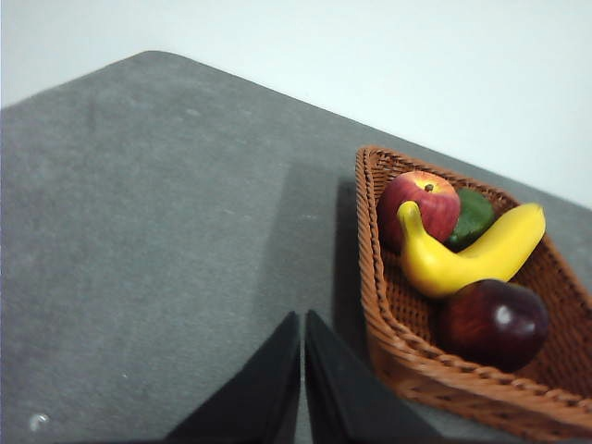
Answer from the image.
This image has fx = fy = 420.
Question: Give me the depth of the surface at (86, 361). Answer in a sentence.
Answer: The surface at (86, 361) has a depth from the camera of 0.215 m.

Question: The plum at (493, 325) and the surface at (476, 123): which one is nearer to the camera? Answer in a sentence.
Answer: Comparing how far the plum at (493, 325) and the surface at (476, 123) are from the camera, the nearer is the plum at (493, 325).

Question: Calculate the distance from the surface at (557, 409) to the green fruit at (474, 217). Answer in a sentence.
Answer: The distance from the surface at (557, 409) to the green fruit at (474, 217) is 0.202 m.

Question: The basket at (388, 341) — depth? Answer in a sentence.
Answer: Seen from the camera, the basket at (388, 341) lies at a depth of 0.217 m.

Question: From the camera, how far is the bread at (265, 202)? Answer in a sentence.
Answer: I'd need a view that shows the bread, and this one doesn't.

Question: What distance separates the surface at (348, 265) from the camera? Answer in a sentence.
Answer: The distance from the camera to the surface at (348, 265) comes out to 0.362 m.

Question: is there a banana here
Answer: yes

